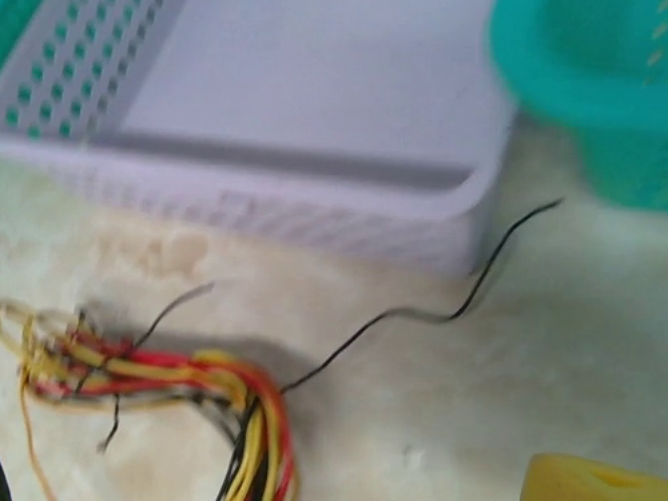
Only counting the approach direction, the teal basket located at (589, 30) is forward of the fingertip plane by 14.1 cm.
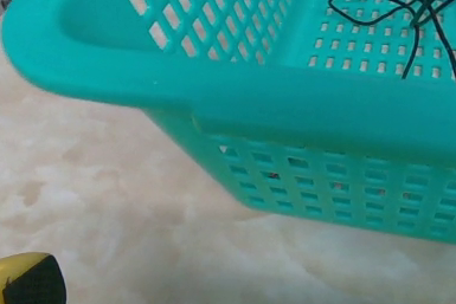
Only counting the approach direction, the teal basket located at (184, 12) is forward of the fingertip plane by 9.6 cm.
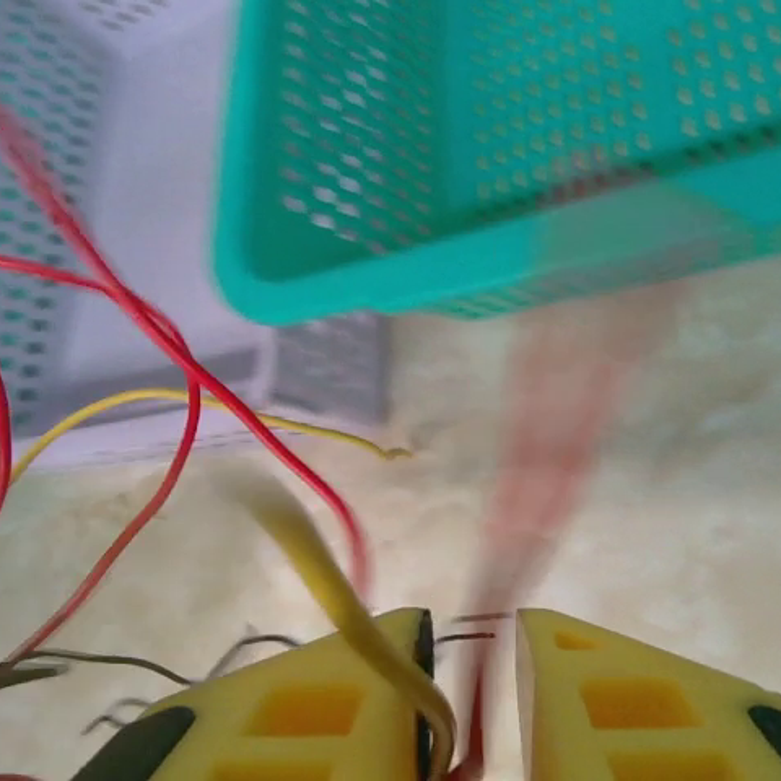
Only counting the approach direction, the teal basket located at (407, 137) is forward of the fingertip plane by 23.1 cm.
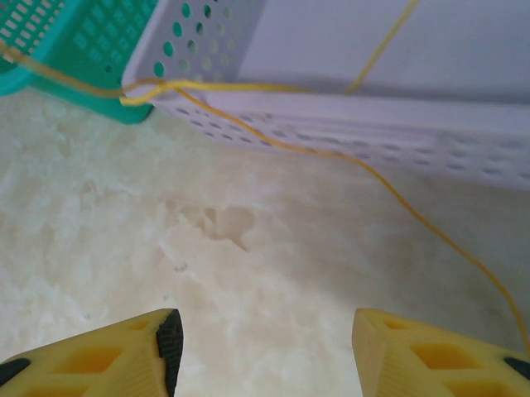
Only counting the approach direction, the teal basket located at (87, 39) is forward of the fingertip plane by 15.1 cm.
